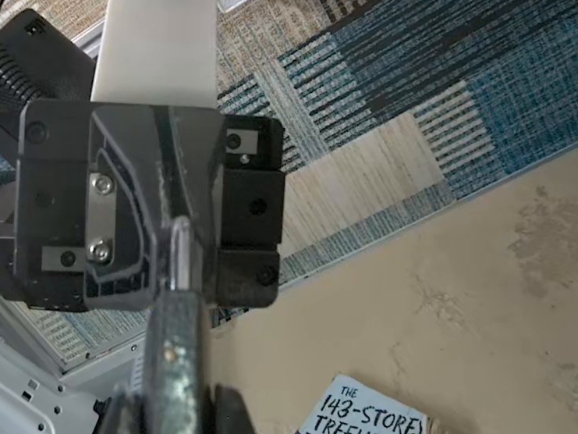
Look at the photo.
* **distance between the spot at (265, 223) and the grey metal lock at (176, 378):** 12 cm
* **nearer item, the spot at (360, 56) vs the grey metal lock at (176, 378):** the grey metal lock at (176, 378)
* **distance camera to the spot at (426, 257):** 66 cm
* **depth reading for the spot at (265, 223):** 21 cm
